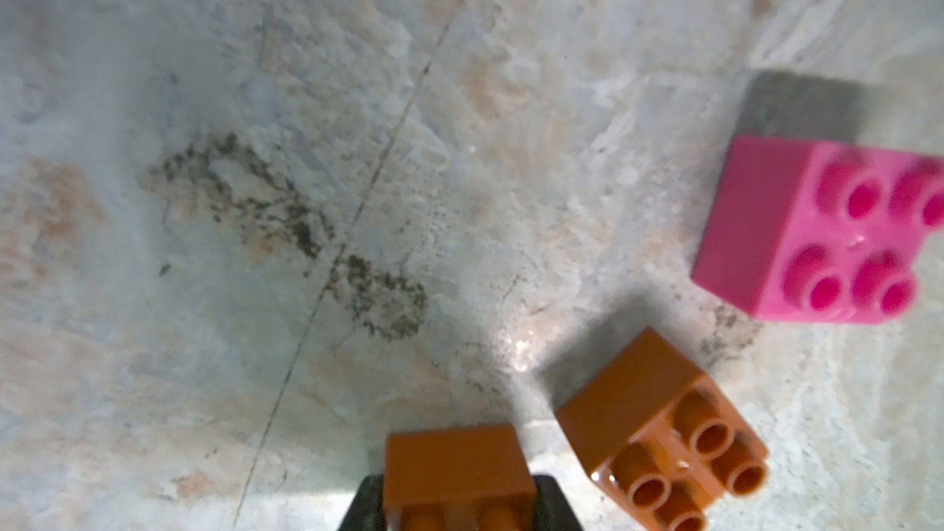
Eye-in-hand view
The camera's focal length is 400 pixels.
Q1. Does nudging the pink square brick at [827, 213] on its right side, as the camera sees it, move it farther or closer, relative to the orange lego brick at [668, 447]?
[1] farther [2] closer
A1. [2]

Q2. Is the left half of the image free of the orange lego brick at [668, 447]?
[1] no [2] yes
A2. [2]

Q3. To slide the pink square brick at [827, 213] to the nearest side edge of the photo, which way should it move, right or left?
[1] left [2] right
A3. [2]

